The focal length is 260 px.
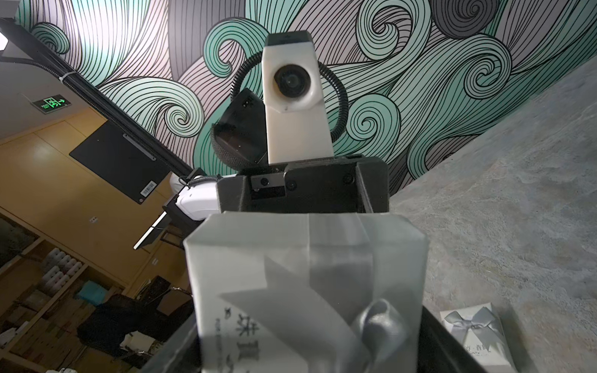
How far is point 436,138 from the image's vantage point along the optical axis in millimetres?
695

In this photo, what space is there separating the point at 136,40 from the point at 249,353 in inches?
30.64

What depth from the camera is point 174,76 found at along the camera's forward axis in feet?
2.205

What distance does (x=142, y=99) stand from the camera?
2.325ft

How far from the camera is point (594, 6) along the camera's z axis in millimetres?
529

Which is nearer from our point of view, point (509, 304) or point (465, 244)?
point (509, 304)

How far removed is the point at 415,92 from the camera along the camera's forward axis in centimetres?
64.0

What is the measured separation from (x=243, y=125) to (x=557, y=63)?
0.795 m

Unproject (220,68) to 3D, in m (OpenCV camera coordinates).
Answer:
(-0.198, -0.284, 0.653)

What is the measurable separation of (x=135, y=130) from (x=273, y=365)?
0.843m

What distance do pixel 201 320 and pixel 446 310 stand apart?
470 mm

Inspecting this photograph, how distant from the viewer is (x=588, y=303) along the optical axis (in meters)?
0.313

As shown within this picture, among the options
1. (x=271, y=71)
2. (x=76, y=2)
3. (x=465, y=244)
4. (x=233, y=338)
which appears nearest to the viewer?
(x=233, y=338)

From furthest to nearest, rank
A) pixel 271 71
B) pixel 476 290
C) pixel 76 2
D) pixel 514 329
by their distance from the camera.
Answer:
pixel 76 2 → pixel 476 290 → pixel 514 329 → pixel 271 71

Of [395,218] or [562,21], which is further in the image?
[562,21]

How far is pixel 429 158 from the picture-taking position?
72.2cm

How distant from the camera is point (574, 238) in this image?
362mm

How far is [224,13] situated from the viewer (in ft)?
1.932

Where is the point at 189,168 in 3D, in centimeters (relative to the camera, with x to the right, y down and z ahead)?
(-33.4, -5.4, 80.0)

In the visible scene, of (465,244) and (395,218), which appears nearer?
(395,218)

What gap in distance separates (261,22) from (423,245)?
2.141 ft

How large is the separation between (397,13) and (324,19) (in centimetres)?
16.7

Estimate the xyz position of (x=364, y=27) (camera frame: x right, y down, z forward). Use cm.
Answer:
(15.5, -35.0, 58.2)
